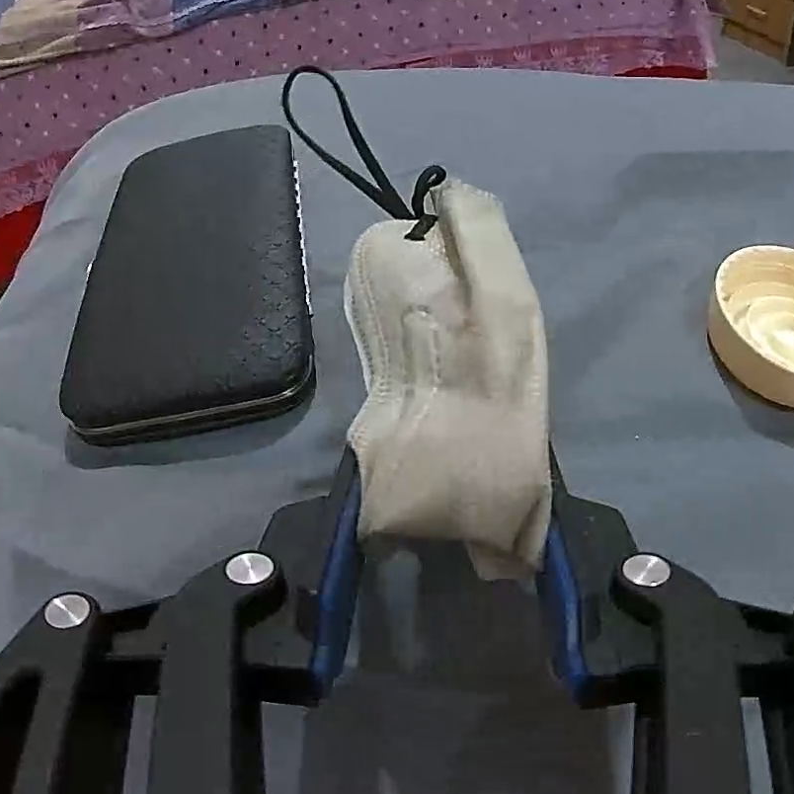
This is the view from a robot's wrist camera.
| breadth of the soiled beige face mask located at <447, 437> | 3.3 cm |
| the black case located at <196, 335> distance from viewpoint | 17.3 cm |
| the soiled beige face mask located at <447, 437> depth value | 9.6 cm |
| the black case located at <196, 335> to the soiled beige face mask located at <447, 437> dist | 10.9 cm |
